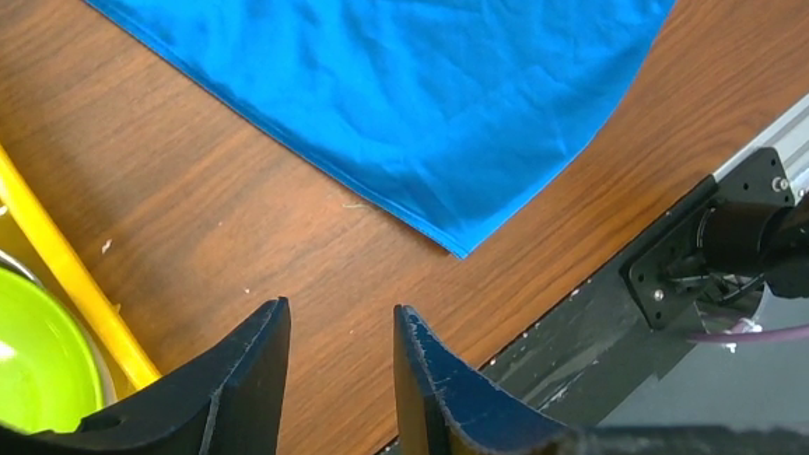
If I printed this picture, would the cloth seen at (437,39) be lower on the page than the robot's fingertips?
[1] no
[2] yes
1
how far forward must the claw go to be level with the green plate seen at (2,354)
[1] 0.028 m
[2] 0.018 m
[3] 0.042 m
3
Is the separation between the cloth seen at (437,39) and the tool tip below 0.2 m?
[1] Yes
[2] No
2
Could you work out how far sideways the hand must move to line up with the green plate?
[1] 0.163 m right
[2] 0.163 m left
2
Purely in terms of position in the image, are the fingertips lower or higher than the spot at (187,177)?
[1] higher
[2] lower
2
